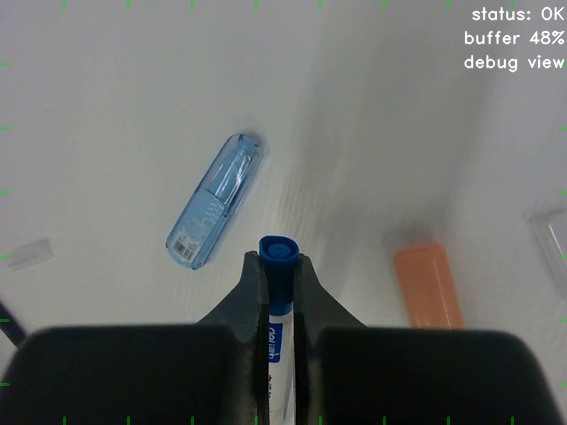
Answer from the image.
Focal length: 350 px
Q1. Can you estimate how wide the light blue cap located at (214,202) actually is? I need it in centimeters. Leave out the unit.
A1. 2.5

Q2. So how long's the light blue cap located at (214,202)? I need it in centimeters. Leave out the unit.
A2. 8.5

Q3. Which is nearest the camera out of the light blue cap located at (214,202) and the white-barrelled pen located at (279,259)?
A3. white-barrelled pen

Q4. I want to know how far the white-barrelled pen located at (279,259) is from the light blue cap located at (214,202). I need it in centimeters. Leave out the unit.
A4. 7.7

